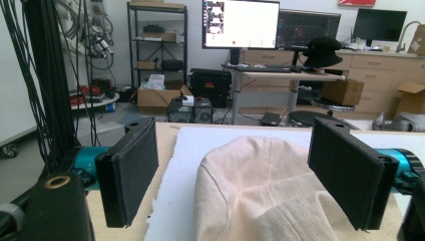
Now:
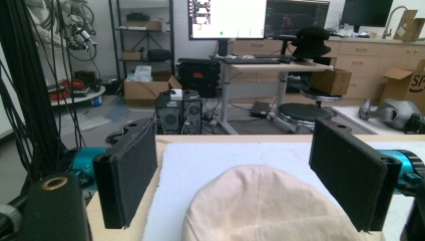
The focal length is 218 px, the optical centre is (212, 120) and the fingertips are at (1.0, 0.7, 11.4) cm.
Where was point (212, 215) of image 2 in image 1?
[225, 168]
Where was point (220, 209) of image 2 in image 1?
[232, 165]
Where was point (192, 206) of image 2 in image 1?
[208, 156]
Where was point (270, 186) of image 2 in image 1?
[280, 152]
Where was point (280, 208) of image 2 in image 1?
[290, 171]
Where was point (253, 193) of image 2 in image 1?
[264, 157]
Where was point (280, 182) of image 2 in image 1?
[290, 149]
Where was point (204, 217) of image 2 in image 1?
[218, 167]
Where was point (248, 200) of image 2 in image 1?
[259, 163]
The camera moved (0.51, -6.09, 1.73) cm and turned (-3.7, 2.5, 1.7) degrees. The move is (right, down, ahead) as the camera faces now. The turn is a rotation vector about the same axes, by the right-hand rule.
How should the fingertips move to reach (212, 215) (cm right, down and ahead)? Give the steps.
In image 1: (225, 168)
Lens distortion: small
Corrected for the turn = (225, 168) rotated by (3.7, -2.5, -1.7) degrees = (217, 153)
Parallax in y = 153 − 215 = -62 px
Pixels from centre = 153 − 120 = 33 px
Depth = (focal length × move down − pixels from centre × move ahead) / parallax = (218 × (-6.09) − 33 × 1.73) / (-62) = (-1327.62 − 57.09) / (-62) = -1384.71 / (-62) = 22.3 cm
Right of the camera = (x − centre x) × depth / focal length = (212 − 212) × 22.3 / 218 = 0.0 cm
Down from the camera = (y − centre y) × depth / focal length = (215 − 120) × 22.3 / 218 = 9.7 cm
Offset = (right, down, depth) − fingertips = (0.0, 9.7, 22.3) − (1.0, 0.7, 11.4) = (-1.0, 9.0, 10.9) cm
Between the fingers? no
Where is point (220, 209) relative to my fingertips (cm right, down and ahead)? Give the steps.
In image 1: (232, 165)
Lens distortion: small
Corrected for the turn = (232, 165) rotated by (3.7, -2.5, -1.7) degrees = (223, 150)
Parallax in y = 150 − 209 = -59 px
Pixels from centre = 150 − 120 = 30 px
Depth = (focal length × move down − pixels from centre × move ahead) / parallax = (218 × (-6.09) − 30 × 1.73) / (-59) = (-1327.62 − 51.9) / (-59) = -1379.52 / (-59) = 23.4 cm
Right of the camera = (x − centre x) × depth / focal length = (220 − 212) × 23.4 / 218 = 0.9 cm
Down from the camera = (y − centre y) × depth / focal length = (209 − 120) × 23.4 / 218 = 9.6 cm
Offset = (right, down, depth) − fingertips = (0.9, 9.6, 23.4) − (1.0, 0.7, 11.4) = (-0.1, 8.9, 12.0) cm
Between the fingers? no
